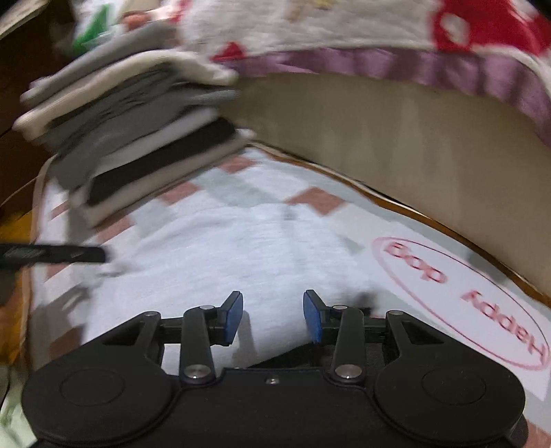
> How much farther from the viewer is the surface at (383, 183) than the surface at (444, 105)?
around 14.5 cm
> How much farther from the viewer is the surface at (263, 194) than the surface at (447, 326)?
around 20.8 cm
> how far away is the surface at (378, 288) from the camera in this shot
around 25.4 cm
